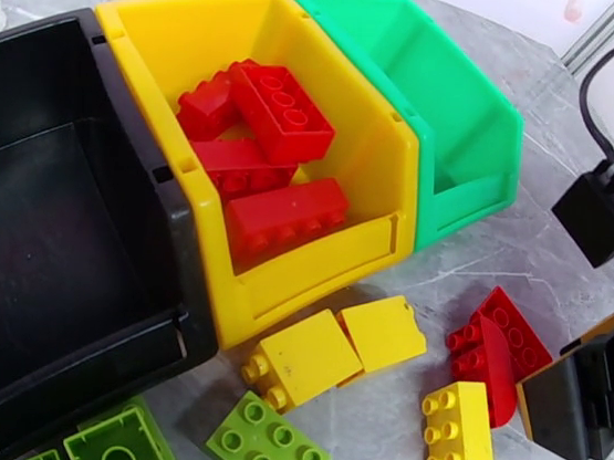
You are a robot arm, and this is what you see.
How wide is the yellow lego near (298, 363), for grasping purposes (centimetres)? 3.1 cm
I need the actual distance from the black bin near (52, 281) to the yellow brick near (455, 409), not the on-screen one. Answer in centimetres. 21.0 cm
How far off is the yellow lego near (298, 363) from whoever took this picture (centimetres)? 19.8 cm
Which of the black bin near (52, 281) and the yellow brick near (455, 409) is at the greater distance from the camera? the yellow brick
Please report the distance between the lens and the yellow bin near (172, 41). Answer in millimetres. 221 mm
